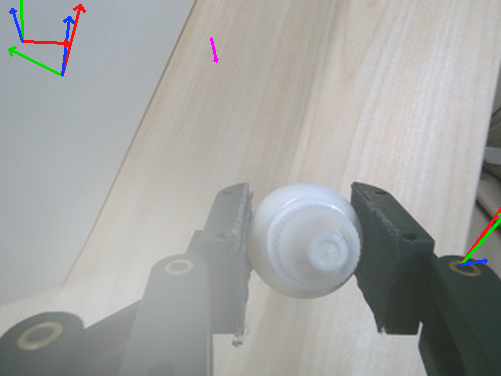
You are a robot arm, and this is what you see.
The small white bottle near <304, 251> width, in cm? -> I'd put it at 2.9 centimeters.
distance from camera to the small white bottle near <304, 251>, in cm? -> 8.0 centimeters, roughly.
